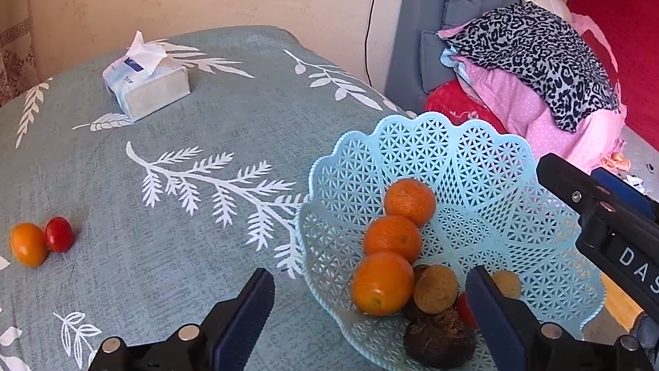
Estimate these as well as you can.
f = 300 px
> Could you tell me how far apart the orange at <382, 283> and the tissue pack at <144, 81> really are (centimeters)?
Straight line: 33.7 centimeters.
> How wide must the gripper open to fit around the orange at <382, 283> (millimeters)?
34 millimeters wide.
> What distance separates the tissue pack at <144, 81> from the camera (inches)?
Roughly 10.1 inches.
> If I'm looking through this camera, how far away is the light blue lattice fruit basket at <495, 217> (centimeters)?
That's 24.6 centimeters.
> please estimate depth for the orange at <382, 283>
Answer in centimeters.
Depth: 15.2 centimeters.
